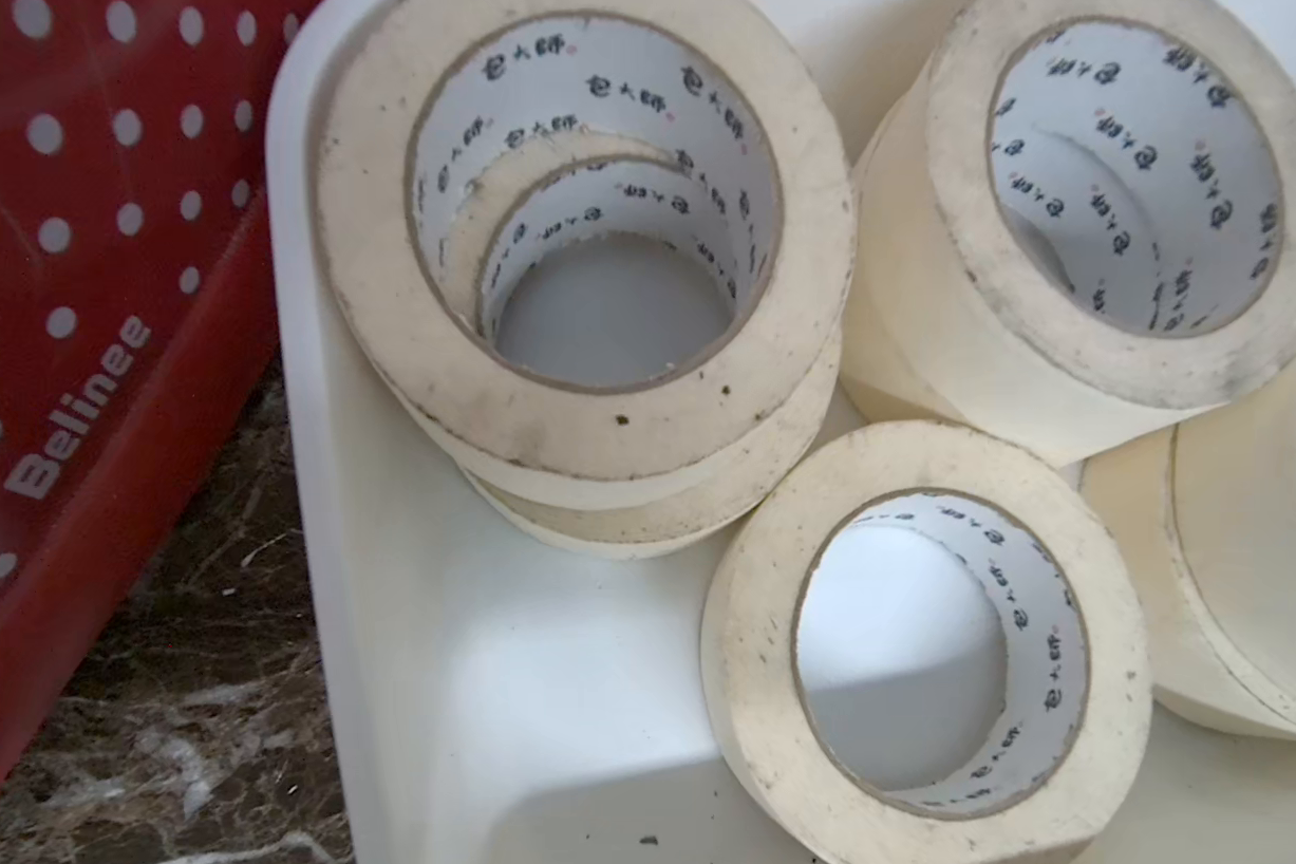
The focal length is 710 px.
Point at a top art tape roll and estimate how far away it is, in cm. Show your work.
Position in the image: (577, 38)
Edge pixels: (384, 376), (790, 47)
Size in pixels = √((790 − 384)² + (376 − 47)²) = 523 px
Actual size ≈ 11.5 cm
Depth = focal length × actual size / size in pixels = 710 × 11.5 / 523 = 15.6 cm
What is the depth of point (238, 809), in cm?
19.6
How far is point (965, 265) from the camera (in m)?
0.16
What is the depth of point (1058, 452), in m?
0.20
